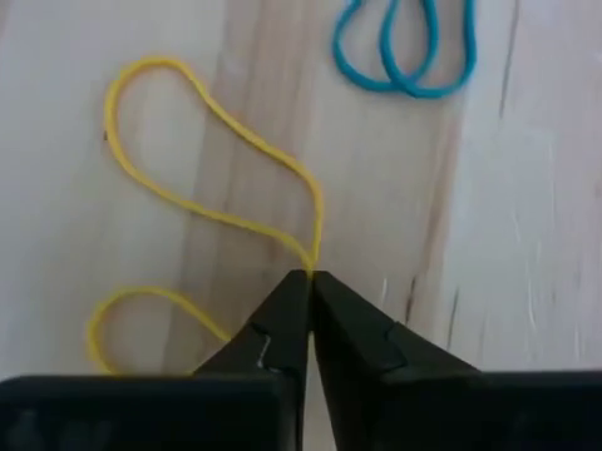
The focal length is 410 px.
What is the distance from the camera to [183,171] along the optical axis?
0.105m

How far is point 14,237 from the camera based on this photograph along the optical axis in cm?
9.9

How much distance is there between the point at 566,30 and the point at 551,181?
0.142 ft

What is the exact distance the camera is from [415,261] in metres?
0.108

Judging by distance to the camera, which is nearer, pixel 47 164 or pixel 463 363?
pixel 463 363

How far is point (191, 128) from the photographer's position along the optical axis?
10.6 cm

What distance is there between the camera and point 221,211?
4.11 inches

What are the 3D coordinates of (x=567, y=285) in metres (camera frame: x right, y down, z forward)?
(0.070, 0.016, 0.111)

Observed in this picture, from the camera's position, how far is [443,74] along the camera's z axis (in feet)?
0.371

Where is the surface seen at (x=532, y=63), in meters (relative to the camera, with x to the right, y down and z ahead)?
(0.064, -0.045, 0.115)

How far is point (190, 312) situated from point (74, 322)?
0.029 metres

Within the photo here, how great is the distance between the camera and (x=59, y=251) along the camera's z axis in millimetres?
100

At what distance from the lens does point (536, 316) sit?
4.30 inches

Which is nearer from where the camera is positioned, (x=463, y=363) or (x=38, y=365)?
(x=463, y=363)

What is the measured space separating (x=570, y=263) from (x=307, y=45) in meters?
0.091

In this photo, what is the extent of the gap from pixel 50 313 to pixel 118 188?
36mm

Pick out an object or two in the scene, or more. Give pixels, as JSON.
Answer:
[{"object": "thin yellow rubber band", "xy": [208, 206]}, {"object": "teal rubber band", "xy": [404, 50]}]
